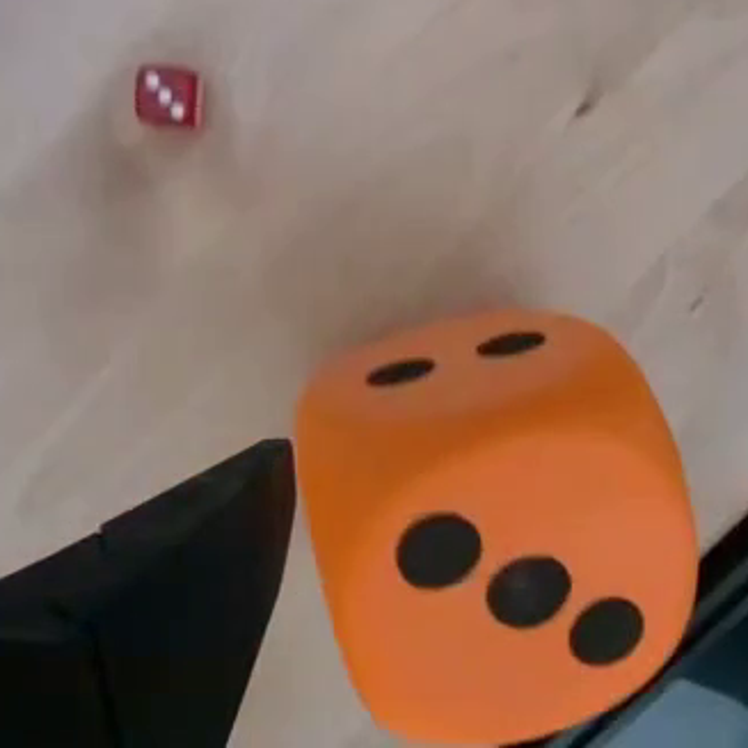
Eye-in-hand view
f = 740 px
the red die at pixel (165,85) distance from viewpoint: 17.2cm
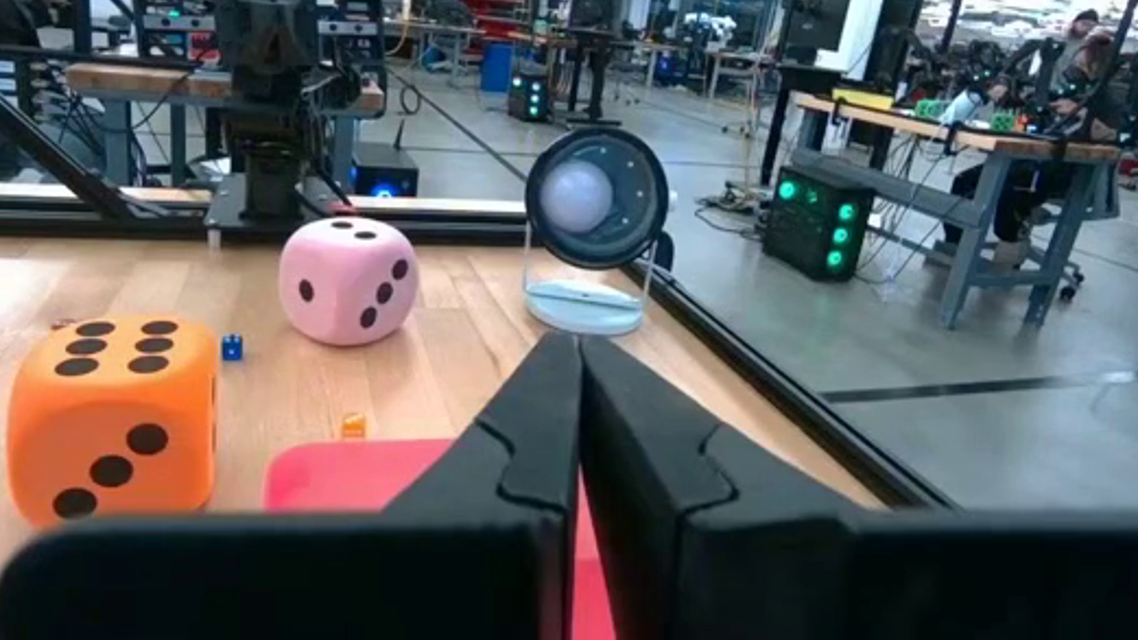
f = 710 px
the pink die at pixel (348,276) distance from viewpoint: 51.4cm
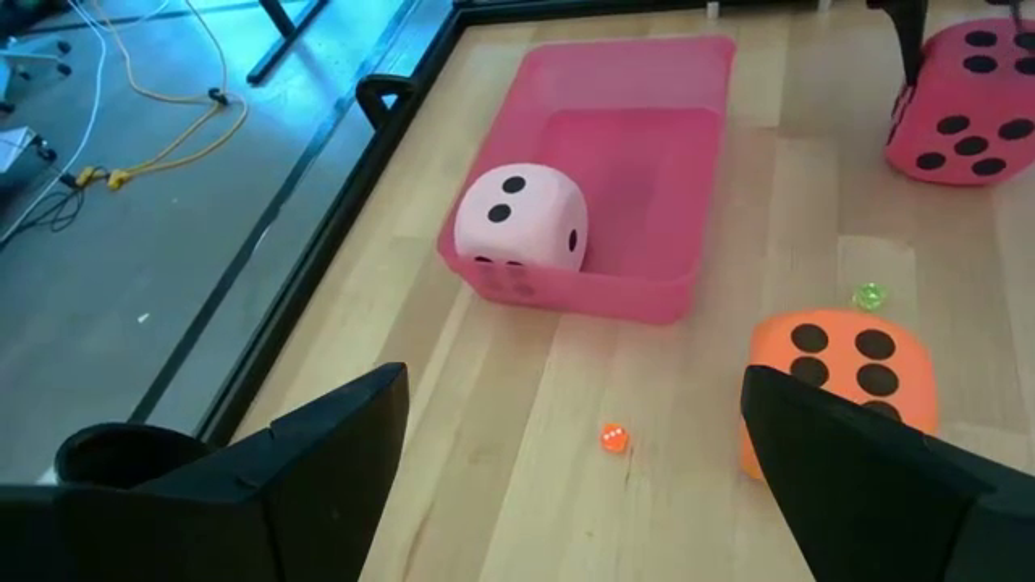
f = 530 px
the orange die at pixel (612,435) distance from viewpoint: 33.7cm
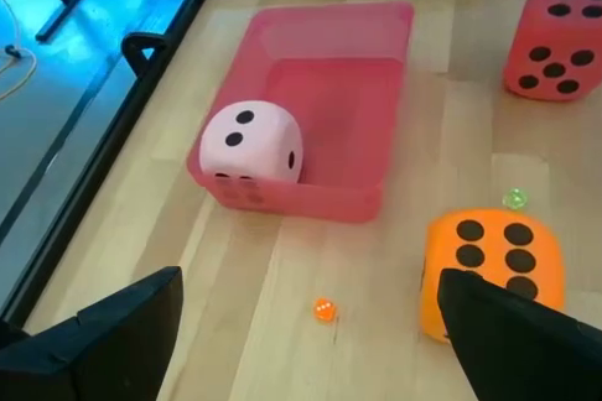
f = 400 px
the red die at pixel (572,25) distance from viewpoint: 32.4cm
